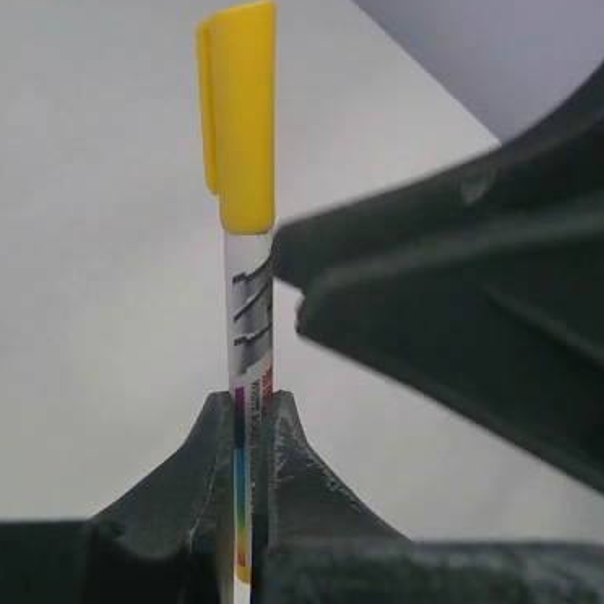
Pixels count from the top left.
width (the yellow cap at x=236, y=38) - 14 millimetres
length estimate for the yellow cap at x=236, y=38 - 41 millimetres
